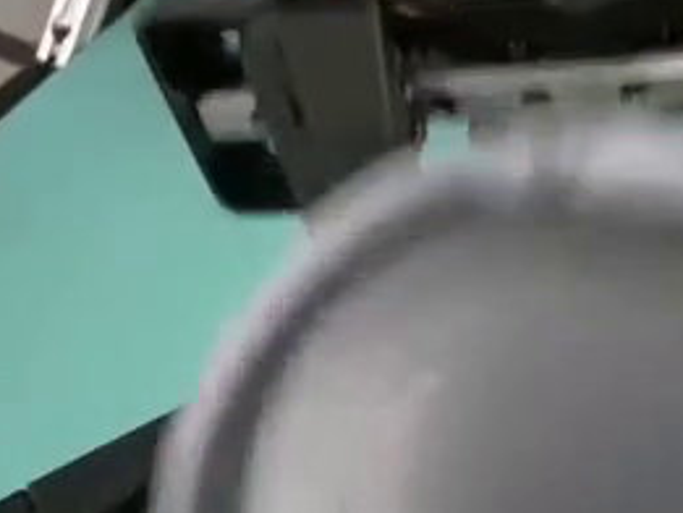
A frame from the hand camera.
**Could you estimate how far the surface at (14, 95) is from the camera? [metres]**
0.497 m

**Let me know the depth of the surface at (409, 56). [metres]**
0.172 m

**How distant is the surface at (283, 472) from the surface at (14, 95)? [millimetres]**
468 mm

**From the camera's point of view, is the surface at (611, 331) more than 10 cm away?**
no

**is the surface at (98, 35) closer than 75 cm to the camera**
yes

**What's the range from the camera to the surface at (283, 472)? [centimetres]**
7.3 cm

